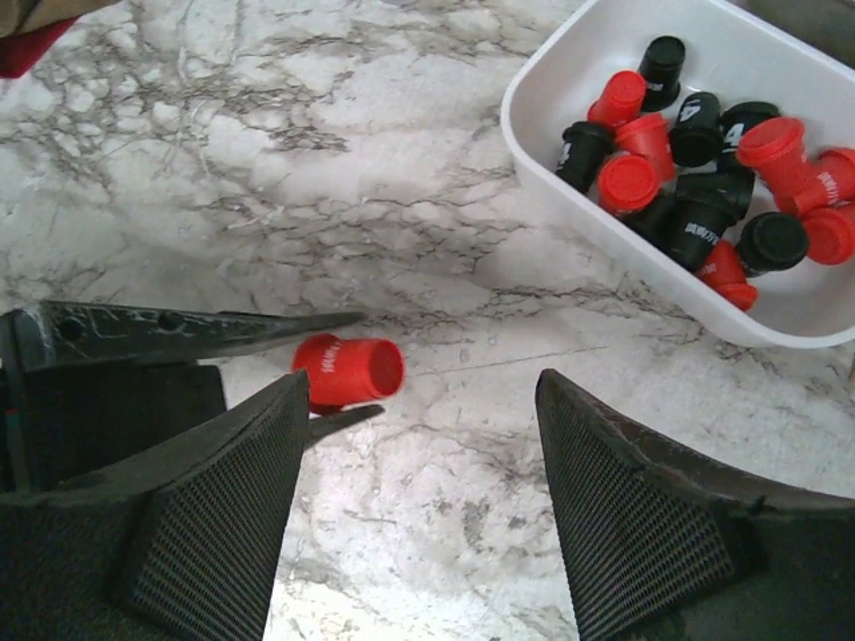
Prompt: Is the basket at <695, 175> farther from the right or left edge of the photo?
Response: Left.

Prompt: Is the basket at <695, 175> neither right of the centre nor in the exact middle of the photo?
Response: No.

